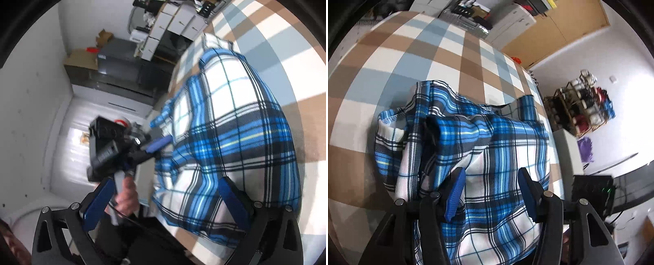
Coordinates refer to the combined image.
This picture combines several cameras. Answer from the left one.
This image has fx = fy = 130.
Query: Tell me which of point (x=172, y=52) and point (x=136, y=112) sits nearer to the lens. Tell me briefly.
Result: Of point (x=136, y=112) and point (x=172, y=52), the one nearer the lens is point (x=172, y=52).
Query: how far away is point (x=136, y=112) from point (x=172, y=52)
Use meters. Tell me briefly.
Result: The estimated distance from point (x=136, y=112) to point (x=172, y=52) is 1.95 meters.
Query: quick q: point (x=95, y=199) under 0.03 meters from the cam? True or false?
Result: False
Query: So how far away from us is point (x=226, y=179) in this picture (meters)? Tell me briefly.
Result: From the lens, point (x=226, y=179) is about 0.10 meters away.
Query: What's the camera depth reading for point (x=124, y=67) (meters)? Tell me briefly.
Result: Measured from the camera, point (x=124, y=67) is 1.65 meters away.
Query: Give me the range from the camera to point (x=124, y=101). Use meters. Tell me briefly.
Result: The depth of point (x=124, y=101) is 2.74 meters.
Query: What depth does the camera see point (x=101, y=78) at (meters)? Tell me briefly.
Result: Relative to the camera, point (x=101, y=78) sits at a depth of 2.01 meters.
